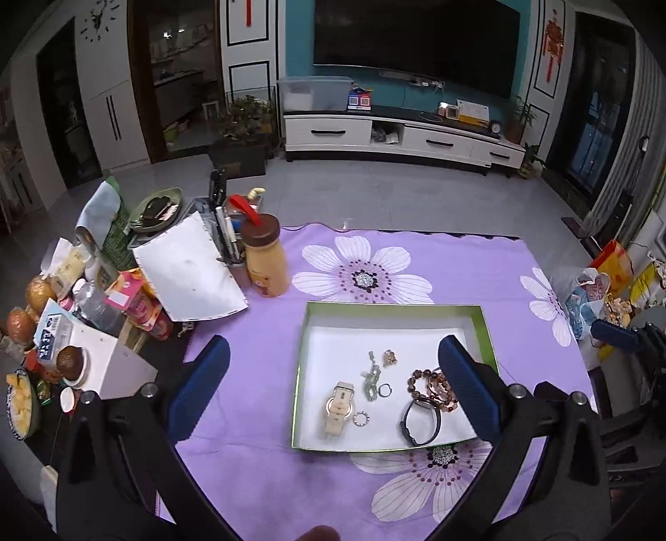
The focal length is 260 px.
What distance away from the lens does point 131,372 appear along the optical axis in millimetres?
265

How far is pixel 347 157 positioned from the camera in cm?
179.6

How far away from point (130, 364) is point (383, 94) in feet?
7.080

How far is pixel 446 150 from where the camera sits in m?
1.699

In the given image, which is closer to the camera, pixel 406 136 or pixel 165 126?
pixel 406 136

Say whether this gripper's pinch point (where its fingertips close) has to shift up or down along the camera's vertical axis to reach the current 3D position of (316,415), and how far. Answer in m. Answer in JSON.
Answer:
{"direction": "down", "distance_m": 0.177}

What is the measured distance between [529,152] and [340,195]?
204.9 centimetres

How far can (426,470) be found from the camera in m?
0.250

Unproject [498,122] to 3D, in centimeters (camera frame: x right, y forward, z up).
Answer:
(143.5, 161.7, 122.0)

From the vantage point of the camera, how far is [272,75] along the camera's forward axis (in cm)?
150.1

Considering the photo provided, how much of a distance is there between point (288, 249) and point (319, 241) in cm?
6.9

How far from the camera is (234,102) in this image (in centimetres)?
148.7

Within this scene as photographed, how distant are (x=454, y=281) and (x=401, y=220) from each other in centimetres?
92.5

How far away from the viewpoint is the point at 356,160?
1.833 m

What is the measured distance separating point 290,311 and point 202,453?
0.283 metres

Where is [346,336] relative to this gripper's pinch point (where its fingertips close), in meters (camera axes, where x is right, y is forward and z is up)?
(0.021, 0.270, -0.082)

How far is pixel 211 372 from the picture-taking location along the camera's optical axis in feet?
0.287

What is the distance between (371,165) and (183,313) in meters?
1.759

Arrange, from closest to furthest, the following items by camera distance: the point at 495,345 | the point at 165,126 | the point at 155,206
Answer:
the point at 495,345, the point at 155,206, the point at 165,126

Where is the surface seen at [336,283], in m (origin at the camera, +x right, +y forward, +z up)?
(0.006, 0.479, -0.037)

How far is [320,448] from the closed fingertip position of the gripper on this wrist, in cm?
26.1

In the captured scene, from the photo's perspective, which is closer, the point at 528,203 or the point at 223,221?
the point at 223,221

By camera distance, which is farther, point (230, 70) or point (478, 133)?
point (478, 133)

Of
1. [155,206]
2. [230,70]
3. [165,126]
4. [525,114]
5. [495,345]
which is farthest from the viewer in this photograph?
[165,126]

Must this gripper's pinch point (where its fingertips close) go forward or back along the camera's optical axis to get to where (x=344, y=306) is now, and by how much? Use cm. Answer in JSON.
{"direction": "forward", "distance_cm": 23.4}

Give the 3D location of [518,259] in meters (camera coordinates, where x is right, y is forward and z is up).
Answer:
(0.484, 0.540, 0.012)

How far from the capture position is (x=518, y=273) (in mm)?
507
